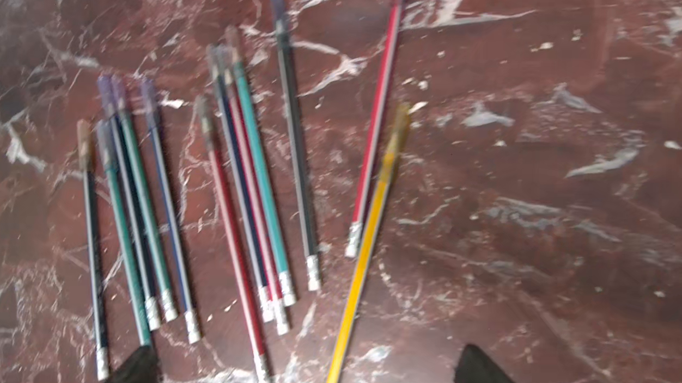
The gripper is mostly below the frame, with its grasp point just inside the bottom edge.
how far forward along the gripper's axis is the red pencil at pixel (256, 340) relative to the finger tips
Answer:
~9.5 cm
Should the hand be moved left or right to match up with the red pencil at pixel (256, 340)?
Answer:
left
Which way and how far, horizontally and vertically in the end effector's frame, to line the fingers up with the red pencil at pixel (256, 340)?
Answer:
3.1 cm to the left, then 11.2 cm down
